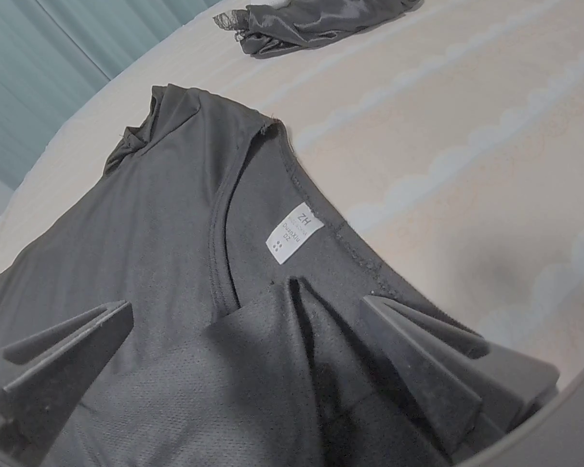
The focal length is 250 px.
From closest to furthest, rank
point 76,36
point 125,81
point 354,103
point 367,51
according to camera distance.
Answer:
point 354,103, point 367,51, point 125,81, point 76,36

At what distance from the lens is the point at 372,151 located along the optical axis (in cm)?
14.6

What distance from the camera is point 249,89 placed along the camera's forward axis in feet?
0.776

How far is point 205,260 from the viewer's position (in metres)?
0.150

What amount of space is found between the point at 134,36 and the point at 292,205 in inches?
64.36

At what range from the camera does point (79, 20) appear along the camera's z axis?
0.748m

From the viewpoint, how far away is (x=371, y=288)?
0.112 m

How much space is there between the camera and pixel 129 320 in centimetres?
8.4

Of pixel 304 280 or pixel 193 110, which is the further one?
pixel 193 110

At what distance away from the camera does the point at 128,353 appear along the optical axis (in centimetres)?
13.6

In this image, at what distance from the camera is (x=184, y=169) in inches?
8.01

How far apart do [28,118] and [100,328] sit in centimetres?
223.2

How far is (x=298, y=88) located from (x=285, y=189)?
0.374 ft

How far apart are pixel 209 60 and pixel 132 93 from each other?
0.290 meters

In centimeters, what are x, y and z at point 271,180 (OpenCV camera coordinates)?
(-1.3, -3.4, 16.2)

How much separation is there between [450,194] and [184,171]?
0.198 meters

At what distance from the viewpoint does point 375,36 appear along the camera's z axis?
198 millimetres

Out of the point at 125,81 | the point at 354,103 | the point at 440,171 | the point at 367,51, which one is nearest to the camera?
the point at 440,171

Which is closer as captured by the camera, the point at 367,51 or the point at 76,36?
the point at 367,51

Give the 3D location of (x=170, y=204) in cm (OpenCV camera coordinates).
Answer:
(-9.9, -2.1, 18.8)

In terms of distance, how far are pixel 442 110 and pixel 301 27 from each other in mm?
191

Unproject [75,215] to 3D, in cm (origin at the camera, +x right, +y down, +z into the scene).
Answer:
(-28.2, -1.1, 25.3)

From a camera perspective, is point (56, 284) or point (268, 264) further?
point (56, 284)
